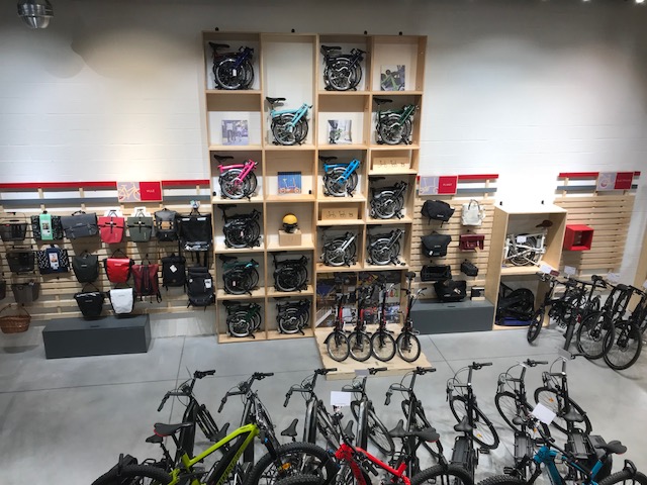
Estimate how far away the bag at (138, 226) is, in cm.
746.9
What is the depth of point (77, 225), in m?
6.780
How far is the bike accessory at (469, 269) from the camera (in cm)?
795.8
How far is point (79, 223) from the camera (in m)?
6.780
